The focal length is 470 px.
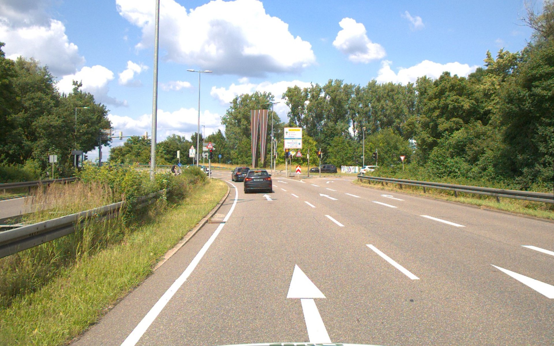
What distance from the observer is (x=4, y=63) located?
2761 centimetres

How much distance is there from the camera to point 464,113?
47058mm

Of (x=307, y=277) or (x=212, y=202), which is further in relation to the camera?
(x=212, y=202)

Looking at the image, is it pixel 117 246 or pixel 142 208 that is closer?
pixel 117 246

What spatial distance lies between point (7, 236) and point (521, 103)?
21.7 metres

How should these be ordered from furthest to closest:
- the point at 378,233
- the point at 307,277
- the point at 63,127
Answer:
the point at 63,127 > the point at 378,233 > the point at 307,277

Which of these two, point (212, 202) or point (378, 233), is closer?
point (378, 233)

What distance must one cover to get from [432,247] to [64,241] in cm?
663

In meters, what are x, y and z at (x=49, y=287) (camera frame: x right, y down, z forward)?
(-2.81, 1.36, 5.65)

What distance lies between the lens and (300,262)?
301 inches

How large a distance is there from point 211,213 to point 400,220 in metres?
5.97

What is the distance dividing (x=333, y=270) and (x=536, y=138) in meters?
18.1

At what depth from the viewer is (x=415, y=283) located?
6221 mm

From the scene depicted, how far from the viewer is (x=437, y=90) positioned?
151 ft

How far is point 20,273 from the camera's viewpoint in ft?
18.6

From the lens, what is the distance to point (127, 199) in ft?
33.1

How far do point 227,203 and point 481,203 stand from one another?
10622 mm

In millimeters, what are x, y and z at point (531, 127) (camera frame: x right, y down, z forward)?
(11767, -1898, 21894)

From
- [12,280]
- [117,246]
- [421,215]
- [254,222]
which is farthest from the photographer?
[421,215]

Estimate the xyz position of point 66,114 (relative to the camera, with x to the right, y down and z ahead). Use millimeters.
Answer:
(-20521, -5101, 44434)

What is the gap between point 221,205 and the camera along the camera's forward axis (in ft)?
61.4

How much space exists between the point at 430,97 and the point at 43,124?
3636 cm

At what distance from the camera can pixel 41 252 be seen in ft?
21.3
